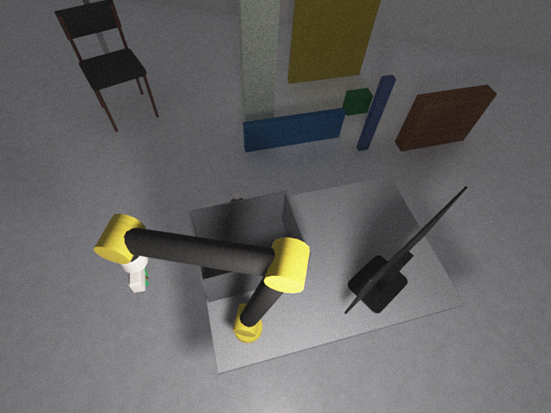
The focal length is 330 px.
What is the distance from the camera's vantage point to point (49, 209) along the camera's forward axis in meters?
2.410

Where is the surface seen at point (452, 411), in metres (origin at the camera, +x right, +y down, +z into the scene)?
(0.983, 1.140, 1.807)

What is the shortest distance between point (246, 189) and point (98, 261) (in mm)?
1169

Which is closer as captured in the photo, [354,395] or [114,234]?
[114,234]

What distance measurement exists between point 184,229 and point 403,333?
1631 millimetres

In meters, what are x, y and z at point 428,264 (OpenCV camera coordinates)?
(0.669, 0.254, 1.425)

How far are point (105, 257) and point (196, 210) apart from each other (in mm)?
519

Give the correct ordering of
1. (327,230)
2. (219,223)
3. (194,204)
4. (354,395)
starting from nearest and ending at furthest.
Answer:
(219,223) < (327,230) < (354,395) < (194,204)

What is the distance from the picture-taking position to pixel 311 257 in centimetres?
141.8

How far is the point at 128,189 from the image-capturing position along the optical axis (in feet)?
8.356

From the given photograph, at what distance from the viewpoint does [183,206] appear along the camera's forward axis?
8.147 feet

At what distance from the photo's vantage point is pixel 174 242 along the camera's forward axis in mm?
718

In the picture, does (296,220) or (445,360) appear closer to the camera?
(296,220)

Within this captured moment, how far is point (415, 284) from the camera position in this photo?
4.499 feet

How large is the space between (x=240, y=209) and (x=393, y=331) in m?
1.363

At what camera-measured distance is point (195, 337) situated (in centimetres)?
195.8

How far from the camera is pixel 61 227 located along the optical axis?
2333 mm
